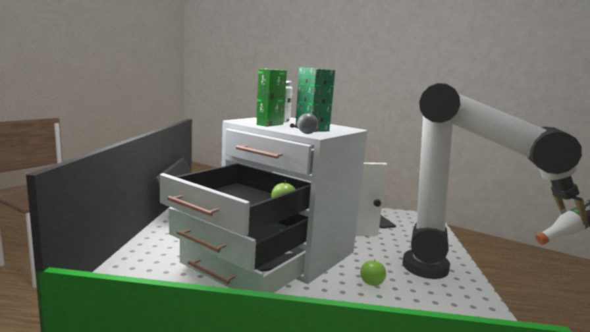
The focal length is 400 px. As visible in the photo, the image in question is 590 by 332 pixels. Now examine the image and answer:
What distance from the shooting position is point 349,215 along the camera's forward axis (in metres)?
1.265

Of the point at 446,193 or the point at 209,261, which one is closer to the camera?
the point at 209,261

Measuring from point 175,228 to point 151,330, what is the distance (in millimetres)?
266

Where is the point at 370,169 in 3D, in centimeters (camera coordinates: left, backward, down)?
(-26.6, -142.0, 1.3)

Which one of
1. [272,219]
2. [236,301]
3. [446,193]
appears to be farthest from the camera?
[446,193]

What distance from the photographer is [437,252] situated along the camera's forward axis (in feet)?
3.913

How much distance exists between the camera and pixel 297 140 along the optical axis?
107.4 cm

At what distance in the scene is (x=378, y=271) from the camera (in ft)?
3.672

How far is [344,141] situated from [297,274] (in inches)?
15.64

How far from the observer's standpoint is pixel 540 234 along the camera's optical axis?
1.099 meters

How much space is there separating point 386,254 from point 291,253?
33.5cm

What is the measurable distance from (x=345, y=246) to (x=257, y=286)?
0.393 m

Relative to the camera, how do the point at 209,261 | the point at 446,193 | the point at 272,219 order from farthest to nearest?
1. the point at 446,193
2. the point at 209,261
3. the point at 272,219

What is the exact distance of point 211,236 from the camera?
1005 mm

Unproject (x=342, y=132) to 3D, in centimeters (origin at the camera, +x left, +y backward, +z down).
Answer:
(-13.7, -117.1, -9.7)

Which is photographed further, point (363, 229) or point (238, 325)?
point (363, 229)

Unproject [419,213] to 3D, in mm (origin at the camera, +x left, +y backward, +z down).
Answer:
(-379, -1221, 143)

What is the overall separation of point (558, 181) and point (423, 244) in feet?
1.287

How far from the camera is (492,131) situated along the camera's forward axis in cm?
107.9

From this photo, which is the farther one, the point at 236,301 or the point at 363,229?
the point at 363,229

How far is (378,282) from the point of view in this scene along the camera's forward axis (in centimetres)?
112.2

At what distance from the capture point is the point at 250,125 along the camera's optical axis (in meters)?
1.182

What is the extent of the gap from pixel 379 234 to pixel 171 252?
2.468 feet
